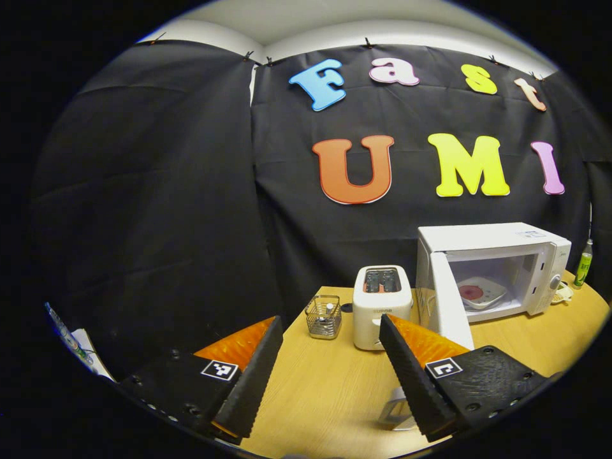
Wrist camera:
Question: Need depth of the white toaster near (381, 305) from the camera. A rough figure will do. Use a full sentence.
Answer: The camera depth at the white toaster near (381, 305) is 0.33m.

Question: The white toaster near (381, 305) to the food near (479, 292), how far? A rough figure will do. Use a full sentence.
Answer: The distance separating the white toaster near (381, 305) and the food near (479, 292) is roughly 0.33m.

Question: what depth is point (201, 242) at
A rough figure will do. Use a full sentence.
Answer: Point (201, 242) lies at roughly 0.61m from the camera.

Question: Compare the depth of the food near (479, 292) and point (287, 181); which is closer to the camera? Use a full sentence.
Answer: Of the food near (479, 292) and point (287, 181), the shallower in depth is the food near (479, 292).

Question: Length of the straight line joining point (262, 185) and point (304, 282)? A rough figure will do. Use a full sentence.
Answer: Measured point to point, point (262, 185) and point (304, 282) are 0.48m apart.

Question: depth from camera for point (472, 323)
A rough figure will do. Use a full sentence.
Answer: Relative to the camera, point (472, 323) sits at a depth of 0.33m.

